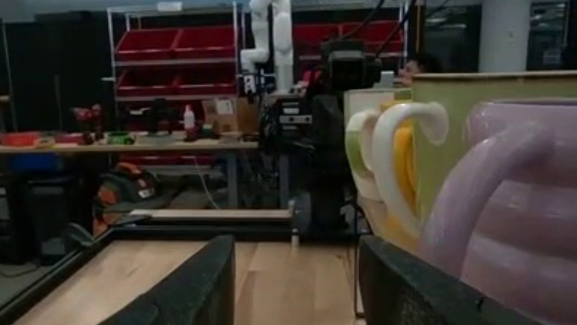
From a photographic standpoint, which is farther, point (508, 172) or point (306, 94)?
point (306, 94)

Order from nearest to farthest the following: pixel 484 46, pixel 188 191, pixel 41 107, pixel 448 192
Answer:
pixel 448 192
pixel 188 191
pixel 41 107
pixel 484 46

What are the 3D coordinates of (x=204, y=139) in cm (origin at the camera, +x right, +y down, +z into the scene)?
(-58.6, -15.6, 326.6)

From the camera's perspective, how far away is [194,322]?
2.55 inches

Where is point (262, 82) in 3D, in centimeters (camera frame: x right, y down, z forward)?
(-15.7, -47.4, 284.3)

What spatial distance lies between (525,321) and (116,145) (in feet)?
10.669

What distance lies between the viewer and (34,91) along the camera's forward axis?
4204 mm

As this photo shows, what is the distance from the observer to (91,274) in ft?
2.153

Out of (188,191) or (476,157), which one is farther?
(188,191)

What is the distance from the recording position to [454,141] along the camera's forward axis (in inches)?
9.90

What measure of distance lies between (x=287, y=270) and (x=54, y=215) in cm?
278.0

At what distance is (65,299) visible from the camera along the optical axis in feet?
1.903

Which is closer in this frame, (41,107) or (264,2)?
(264,2)

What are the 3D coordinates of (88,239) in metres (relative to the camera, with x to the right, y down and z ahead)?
(-0.325, 0.125, 0.748)

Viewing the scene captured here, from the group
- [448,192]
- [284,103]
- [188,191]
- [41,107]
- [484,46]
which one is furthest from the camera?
[484,46]

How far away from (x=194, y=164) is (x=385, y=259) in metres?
3.637

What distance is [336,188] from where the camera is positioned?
30.07 inches

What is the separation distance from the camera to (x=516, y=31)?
197.27 inches

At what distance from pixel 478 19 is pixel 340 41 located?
198.21 inches

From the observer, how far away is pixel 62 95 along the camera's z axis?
4.192 m

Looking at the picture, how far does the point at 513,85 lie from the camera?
9.45 inches

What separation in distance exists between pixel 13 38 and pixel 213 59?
1.961 meters

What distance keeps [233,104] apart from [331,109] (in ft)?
8.820
